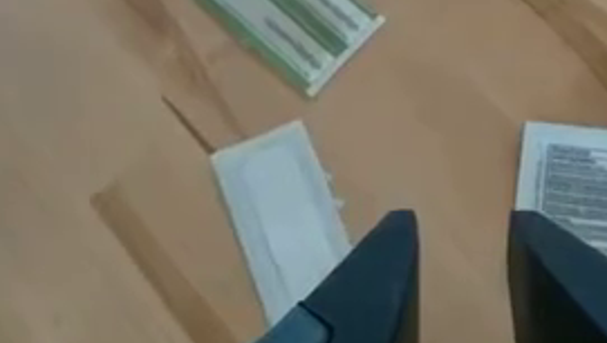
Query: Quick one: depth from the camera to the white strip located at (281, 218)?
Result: About 25.8 centimetres from the camera.
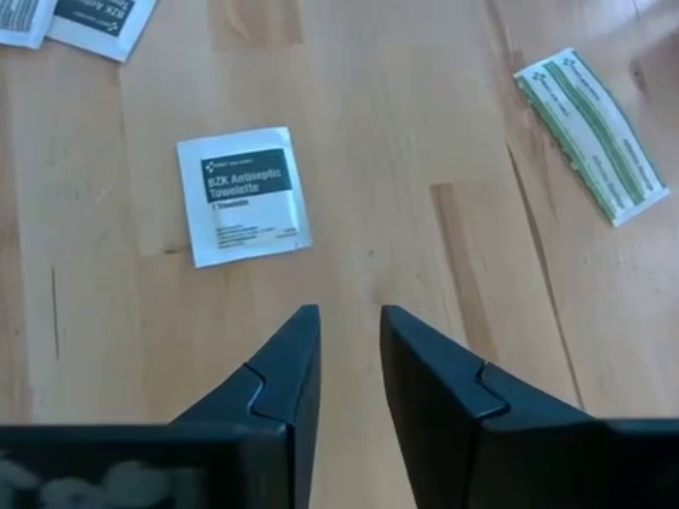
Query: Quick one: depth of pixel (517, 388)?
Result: About 6.9 centimetres from the camera.
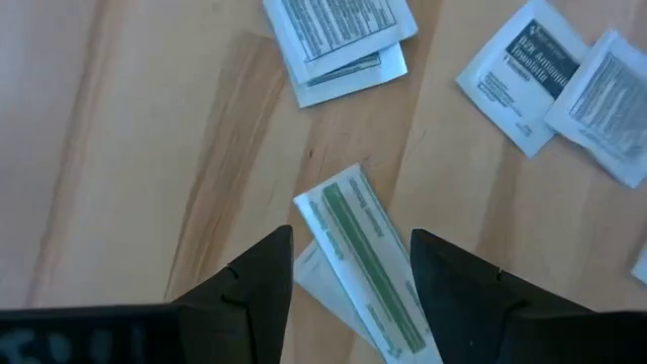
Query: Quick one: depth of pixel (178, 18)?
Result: About 13.9 centimetres from the camera.
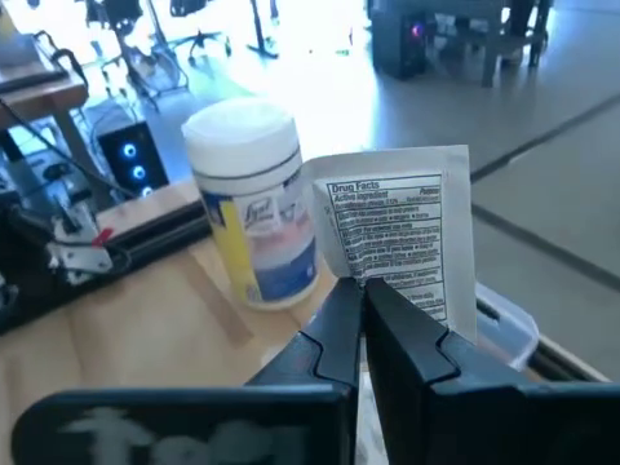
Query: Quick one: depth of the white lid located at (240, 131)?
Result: About 36.9 centimetres from the camera.
